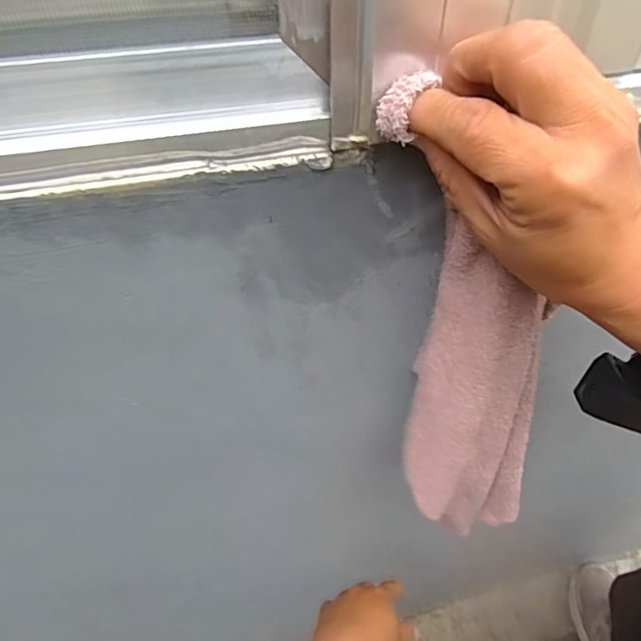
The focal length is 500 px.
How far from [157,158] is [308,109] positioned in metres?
0.069

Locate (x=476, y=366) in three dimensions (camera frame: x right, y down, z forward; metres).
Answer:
(0.086, 0.026, 0.277)

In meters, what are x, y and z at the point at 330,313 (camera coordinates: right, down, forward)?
(0.006, -0.004, 0.301)

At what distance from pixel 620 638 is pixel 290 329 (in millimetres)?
728

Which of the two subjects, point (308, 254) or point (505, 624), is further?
point (505, 624)

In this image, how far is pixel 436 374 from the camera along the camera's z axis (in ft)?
0.991

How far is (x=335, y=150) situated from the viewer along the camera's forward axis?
9.10 inches

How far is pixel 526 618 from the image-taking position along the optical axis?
80.2cm

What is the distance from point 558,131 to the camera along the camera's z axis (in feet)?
0.560

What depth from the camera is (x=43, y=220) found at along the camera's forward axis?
8.65 inches

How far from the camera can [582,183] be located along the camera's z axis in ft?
0.539

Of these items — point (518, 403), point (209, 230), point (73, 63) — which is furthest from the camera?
point (518, 403)

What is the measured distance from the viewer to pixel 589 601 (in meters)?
0.765

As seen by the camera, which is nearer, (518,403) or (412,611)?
(518,403)

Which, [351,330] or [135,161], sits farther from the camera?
[351,330]

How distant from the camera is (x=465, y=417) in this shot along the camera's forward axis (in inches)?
11.81

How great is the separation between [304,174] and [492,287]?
10.9cm

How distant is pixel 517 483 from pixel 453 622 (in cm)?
56.4

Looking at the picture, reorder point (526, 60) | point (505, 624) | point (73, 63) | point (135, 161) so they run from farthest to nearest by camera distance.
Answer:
1. point (505, 624)
2. point (135, 161)
3. point (73, 63)
4. point (526, 60)

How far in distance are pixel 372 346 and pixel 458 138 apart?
0.171 m

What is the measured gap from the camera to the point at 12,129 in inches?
7.78

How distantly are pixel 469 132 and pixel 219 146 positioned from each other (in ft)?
0.349

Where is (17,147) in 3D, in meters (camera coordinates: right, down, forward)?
(-0.122, -0.070, 0.201)
